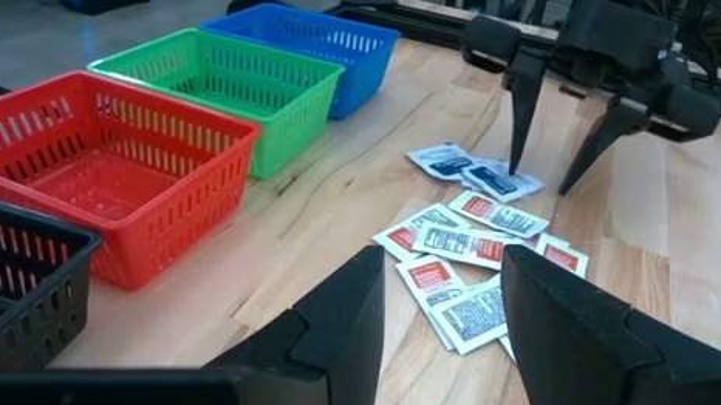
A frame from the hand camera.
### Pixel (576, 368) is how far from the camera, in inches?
2.8 in

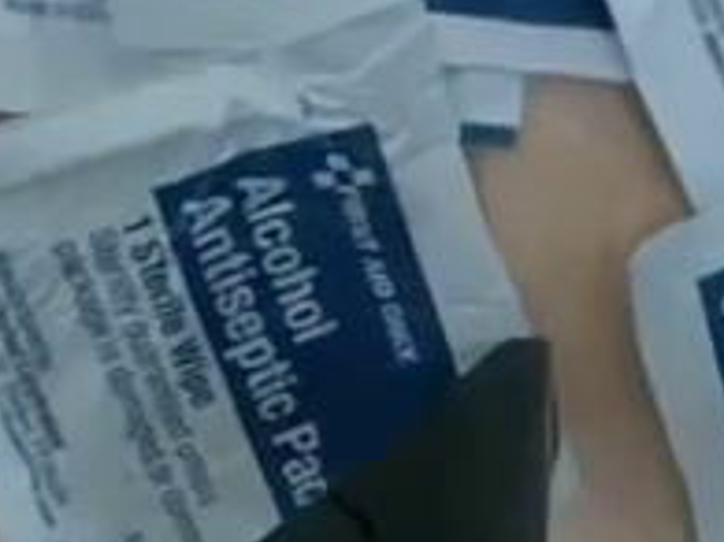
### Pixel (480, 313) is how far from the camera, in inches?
4.0 in

